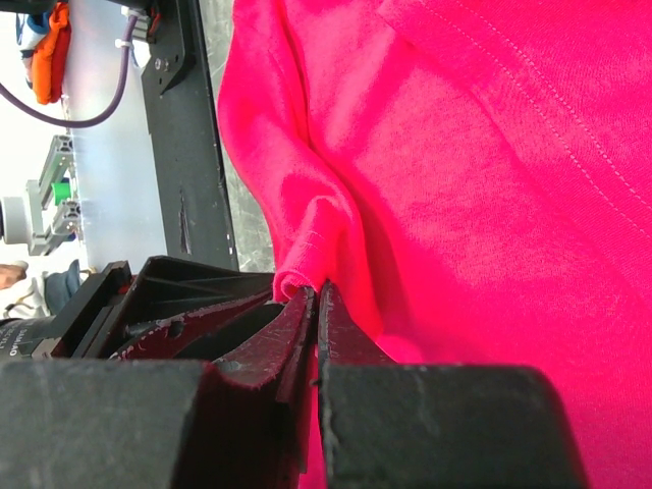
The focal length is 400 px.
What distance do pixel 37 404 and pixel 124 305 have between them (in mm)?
161

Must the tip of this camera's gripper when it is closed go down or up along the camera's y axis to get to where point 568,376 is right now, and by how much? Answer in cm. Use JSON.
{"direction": "down", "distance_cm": 2.7}

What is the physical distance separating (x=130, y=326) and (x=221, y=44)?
0.227 meters

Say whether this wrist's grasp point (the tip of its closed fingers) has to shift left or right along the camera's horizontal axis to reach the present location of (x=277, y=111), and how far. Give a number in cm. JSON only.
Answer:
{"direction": "left", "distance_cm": 2.6}

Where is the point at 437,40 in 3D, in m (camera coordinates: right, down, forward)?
(0.039, -0.077, 0.151)

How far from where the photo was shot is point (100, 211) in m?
0.584

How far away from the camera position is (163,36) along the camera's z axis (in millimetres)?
353

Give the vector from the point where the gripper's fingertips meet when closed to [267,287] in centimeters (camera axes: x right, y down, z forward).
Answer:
(-3.1, 0.6, 6.8)

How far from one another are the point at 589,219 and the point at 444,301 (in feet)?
0.211

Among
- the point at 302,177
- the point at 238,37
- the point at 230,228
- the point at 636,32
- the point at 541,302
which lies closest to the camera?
the point at 636,32

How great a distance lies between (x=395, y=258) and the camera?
0.617 ft

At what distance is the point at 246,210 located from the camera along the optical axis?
0.947ft

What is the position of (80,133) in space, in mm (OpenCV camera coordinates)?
(-414, -177, 648)

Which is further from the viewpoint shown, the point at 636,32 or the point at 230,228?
the point at 230,228

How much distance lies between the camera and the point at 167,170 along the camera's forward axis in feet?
1.240

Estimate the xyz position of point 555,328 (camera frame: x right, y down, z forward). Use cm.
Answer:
(7.6, 3.0, 13.7)

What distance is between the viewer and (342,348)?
0.279 feet

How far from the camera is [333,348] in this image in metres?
0.085

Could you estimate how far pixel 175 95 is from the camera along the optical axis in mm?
358

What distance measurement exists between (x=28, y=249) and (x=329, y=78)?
0.989 metres

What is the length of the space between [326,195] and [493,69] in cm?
8.6

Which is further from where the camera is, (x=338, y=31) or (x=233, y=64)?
(x=233, y=64)

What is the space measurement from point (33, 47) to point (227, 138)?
2.128 feet

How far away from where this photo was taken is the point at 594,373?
0.129m

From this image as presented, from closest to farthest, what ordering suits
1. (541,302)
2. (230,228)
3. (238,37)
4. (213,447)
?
(213,447) → (541,302) → (238,37) → (230,228)

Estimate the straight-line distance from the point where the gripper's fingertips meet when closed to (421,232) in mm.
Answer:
56

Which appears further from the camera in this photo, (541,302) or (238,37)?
(238,37)
